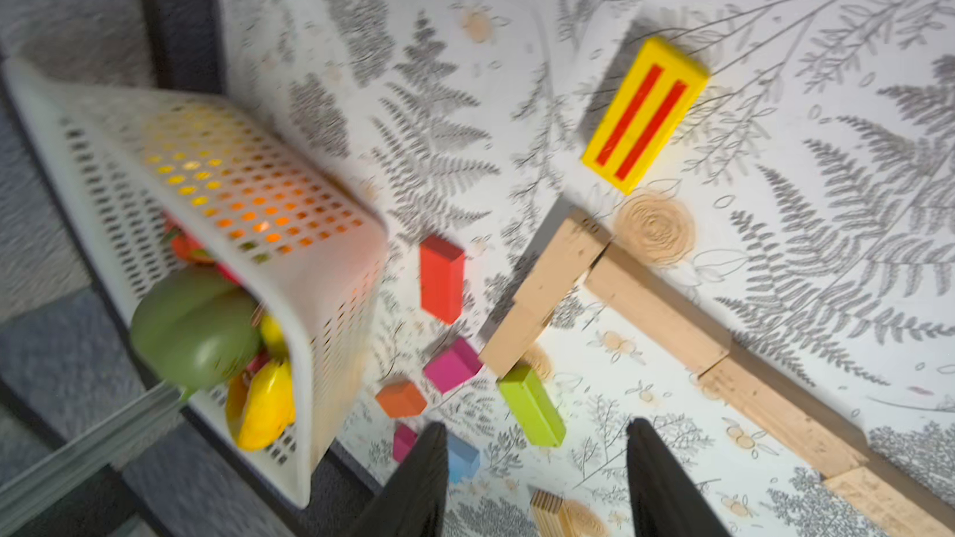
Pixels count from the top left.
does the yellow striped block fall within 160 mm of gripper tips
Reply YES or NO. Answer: YES
